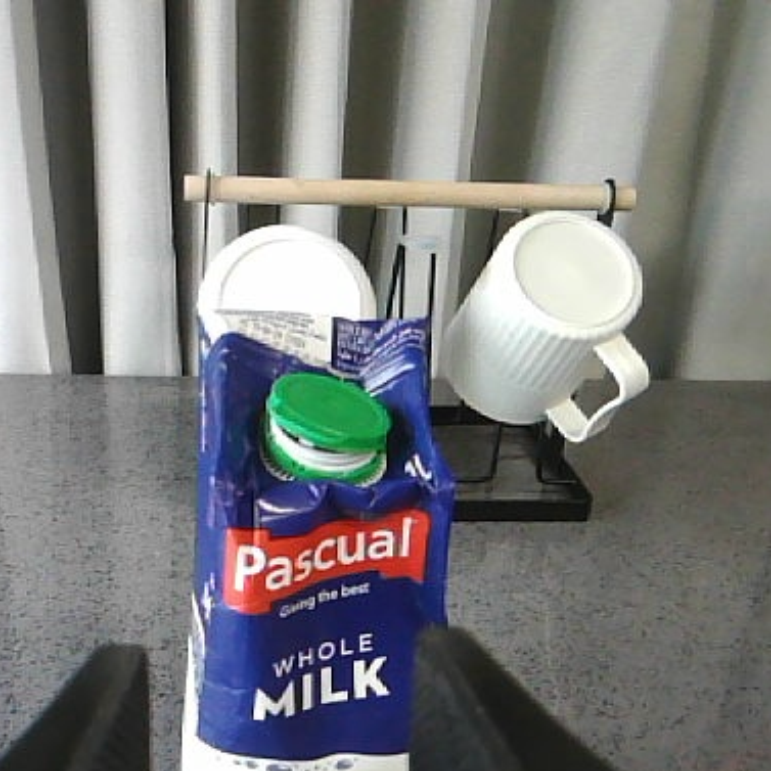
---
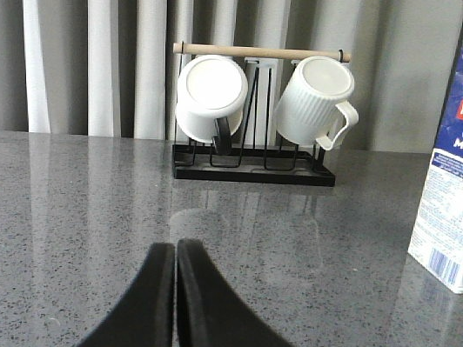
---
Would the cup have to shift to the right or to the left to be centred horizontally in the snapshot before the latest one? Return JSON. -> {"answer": "left"}
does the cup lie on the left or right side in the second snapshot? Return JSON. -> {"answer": "right"}
